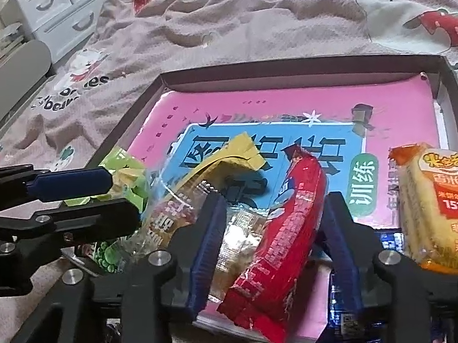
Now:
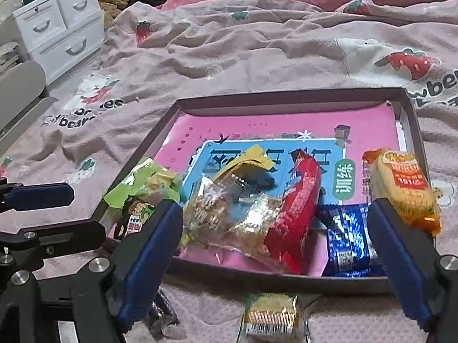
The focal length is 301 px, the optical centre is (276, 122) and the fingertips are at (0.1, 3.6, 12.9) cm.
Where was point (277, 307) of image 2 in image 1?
out of view
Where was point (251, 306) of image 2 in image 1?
out of view
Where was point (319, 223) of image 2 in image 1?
[321, 252]
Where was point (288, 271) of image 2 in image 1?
[265, 339]
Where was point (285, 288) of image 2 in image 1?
out of view
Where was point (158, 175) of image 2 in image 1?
[121, 173]
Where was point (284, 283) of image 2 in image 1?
out of view
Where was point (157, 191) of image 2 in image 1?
[120, 193]
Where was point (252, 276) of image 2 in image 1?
[220, 332]
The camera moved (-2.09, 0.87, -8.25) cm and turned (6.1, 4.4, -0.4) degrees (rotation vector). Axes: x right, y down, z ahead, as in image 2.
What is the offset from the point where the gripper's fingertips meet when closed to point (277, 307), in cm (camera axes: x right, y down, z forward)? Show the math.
Match in image 1: out of view, so can't triangulate
Depth ≈ 17.0 cm
Right of the camera ≈ 0.1 cm
Down from the camera ≈ 12.1 cm
From the fingertips = (right, down, depth) - fingertips = (0.1, 12.1, 17.0) - (0.1, 3.6, 12.9) = (0.0, 8.5, 4.1) cm
Is that point where the fingertips would close? no
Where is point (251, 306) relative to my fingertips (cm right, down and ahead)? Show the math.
Match in image 1: out of view, so can't triangulate
Depth ≈ 17.5 cm
Right of the camera ≈ -1.7 cm
Down from the camera ≈ 12.4 cm
From the fingertips = (right, down, depth) - fingertips = (-1.7, 12.4, 17.5) - (0.1, 3.6, 12.9) = (-1.8, 8.8, 4.6) cm
Is that point where the fingertips would close? no
